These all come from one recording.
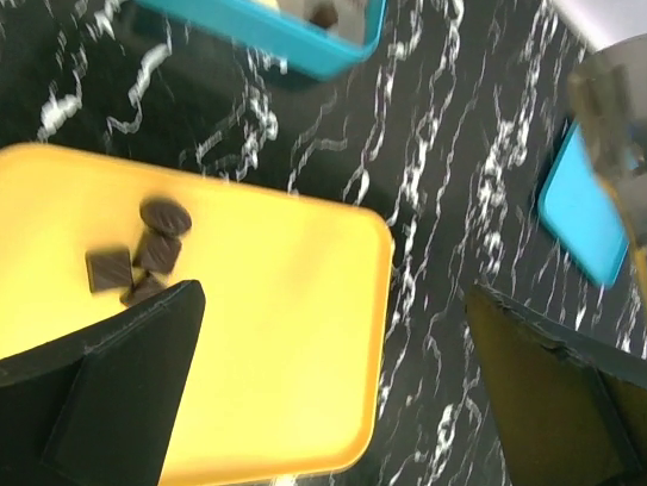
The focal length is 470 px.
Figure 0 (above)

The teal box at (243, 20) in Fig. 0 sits 32.8 centimetres from the camera.
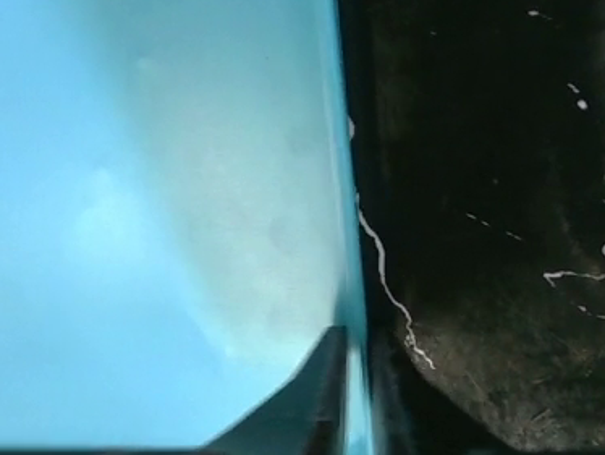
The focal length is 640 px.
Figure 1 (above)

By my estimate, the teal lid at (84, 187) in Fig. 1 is 14.6 centimetres from the camera.
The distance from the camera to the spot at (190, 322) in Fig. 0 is 13.8 centimetres.
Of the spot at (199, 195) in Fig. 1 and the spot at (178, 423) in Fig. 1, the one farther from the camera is the spot at (178, 423) in Fig. 1.
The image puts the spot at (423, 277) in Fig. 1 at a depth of 13.9 centimetres.
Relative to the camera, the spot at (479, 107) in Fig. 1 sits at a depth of 11.8 centimetres.
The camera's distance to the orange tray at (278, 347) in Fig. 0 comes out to 37.8 centimetres.
